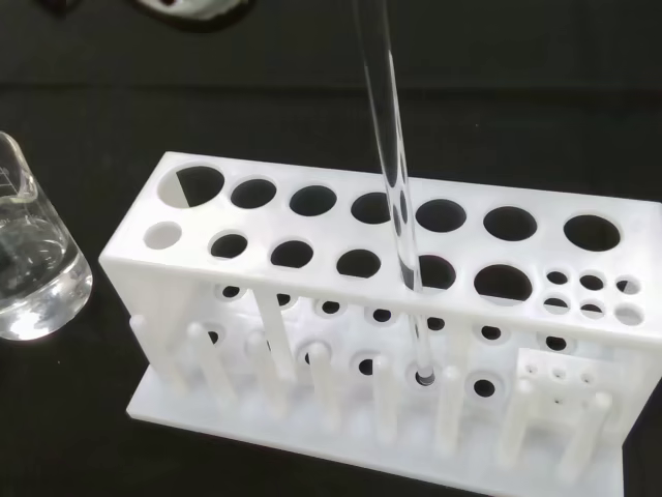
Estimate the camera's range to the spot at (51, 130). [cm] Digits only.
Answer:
48.1
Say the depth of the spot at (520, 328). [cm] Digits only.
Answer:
23.6
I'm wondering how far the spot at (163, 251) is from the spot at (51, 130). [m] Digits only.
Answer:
0.269
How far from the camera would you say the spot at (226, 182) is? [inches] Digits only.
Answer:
11.6
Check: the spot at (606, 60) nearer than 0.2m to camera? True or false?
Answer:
false
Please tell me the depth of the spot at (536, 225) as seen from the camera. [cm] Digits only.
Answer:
26.2
